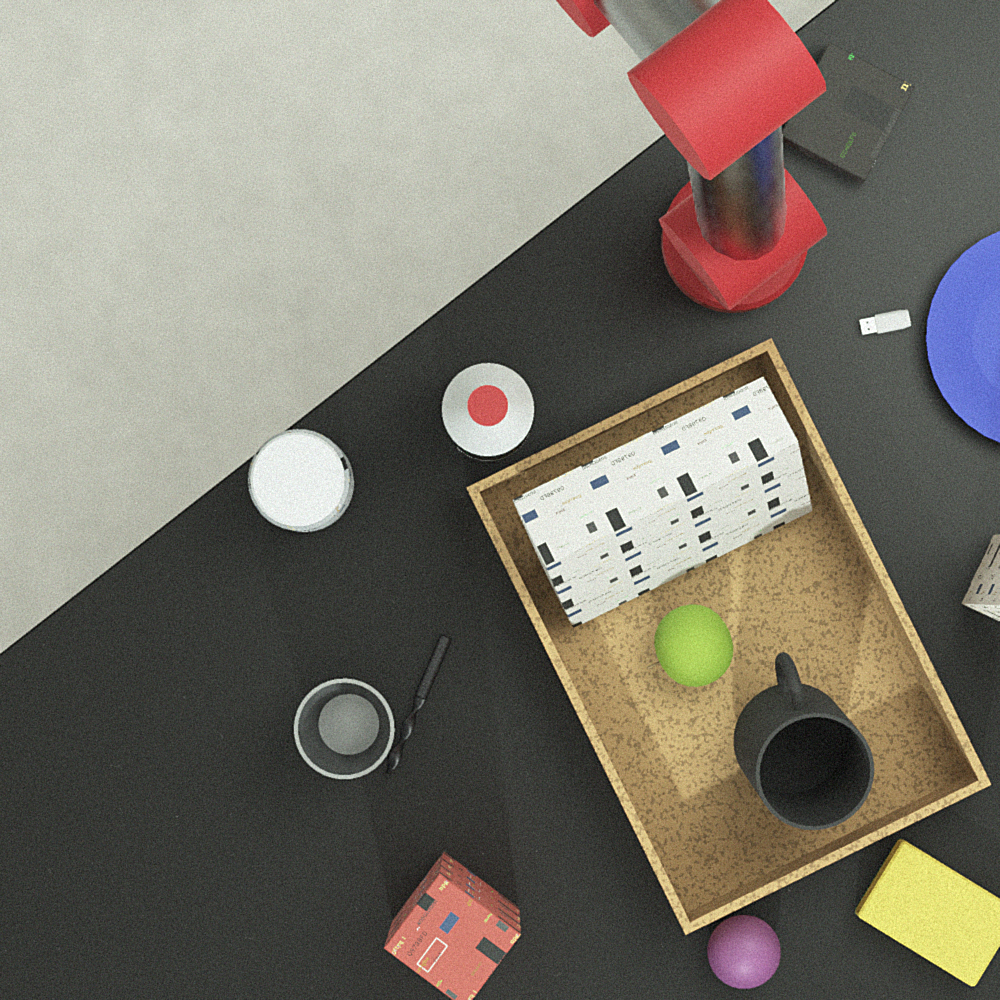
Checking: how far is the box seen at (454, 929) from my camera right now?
around 2.64 m
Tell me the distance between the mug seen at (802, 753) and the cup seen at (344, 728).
around 0.36 m
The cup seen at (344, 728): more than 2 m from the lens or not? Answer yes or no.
yes
